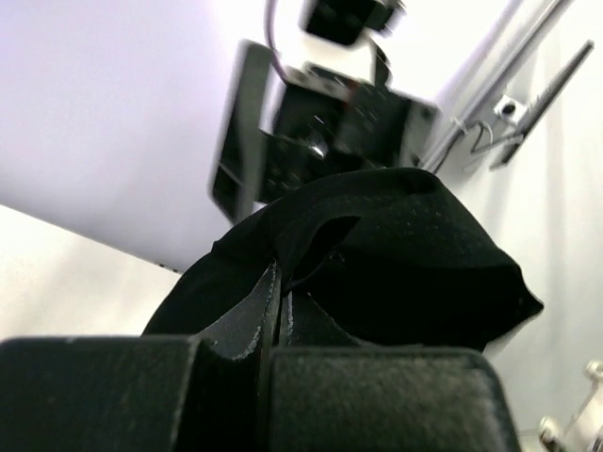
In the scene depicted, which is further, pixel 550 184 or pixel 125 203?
pixel 550 184

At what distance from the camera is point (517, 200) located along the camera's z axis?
1016 mm

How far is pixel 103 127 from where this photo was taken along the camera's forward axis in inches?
25.44

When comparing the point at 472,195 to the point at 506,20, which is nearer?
the point at 506,20

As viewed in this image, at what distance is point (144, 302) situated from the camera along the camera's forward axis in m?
0.635

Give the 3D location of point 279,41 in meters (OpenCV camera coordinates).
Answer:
(-0.036, -0.319, 0.626)

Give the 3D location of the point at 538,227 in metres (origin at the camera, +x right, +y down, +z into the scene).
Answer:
(0.705, -0.003, 1.080)

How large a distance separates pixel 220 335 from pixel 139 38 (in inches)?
25.90

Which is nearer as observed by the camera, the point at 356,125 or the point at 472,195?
the point at 356,125

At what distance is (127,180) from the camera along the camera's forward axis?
697 millimetres

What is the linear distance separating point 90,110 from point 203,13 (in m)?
0.253

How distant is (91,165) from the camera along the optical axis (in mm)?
673

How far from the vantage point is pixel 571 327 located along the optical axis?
131.8 cm

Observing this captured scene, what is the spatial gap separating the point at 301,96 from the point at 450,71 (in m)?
0.641

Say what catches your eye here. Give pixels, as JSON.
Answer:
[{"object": "black fabric", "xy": [404, 254]}]

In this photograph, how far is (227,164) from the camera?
0.760 feet

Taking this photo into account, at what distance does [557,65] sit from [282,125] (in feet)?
2.957

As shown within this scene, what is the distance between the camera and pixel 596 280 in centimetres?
123.5
